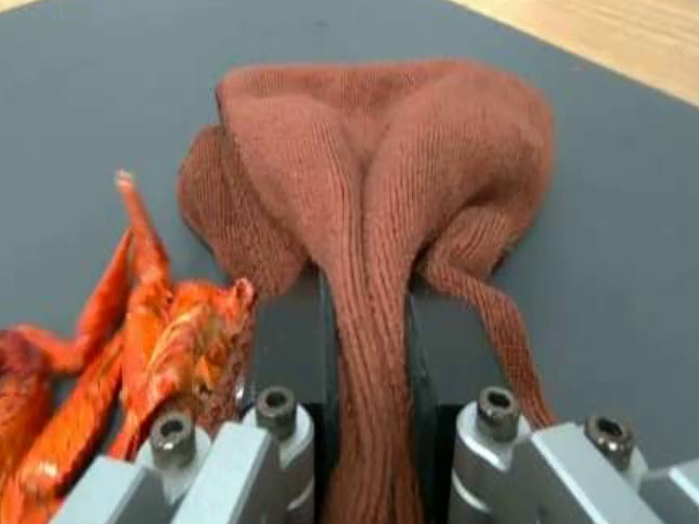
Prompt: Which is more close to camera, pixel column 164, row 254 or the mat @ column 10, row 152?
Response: pixel column 164, row 254

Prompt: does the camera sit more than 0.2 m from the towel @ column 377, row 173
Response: no

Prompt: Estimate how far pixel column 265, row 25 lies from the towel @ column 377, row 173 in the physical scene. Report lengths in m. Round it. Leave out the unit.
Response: 0.22

